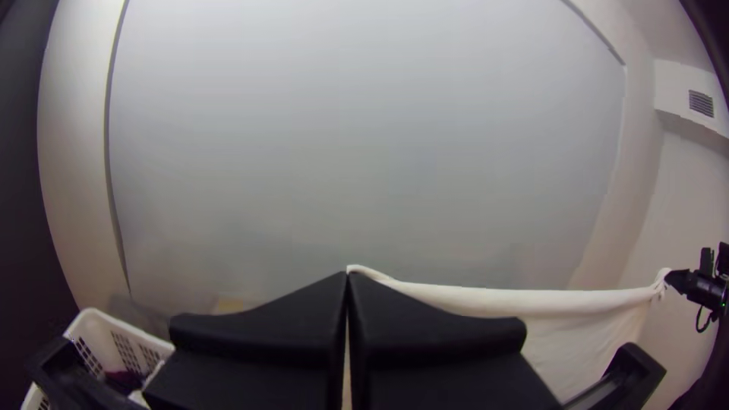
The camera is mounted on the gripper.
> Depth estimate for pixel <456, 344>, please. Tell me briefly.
Estimated at 3.8 centimetres.
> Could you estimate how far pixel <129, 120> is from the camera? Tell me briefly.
Estimated at 50.6 centimetres.
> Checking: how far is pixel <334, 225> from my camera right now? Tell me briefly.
That's 63.9 centimetres.
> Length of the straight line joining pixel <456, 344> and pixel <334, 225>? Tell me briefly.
60.3 centimetres
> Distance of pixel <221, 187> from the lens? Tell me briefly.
I'd estimate 58.3 centimetres.
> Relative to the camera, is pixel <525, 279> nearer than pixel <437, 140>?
no
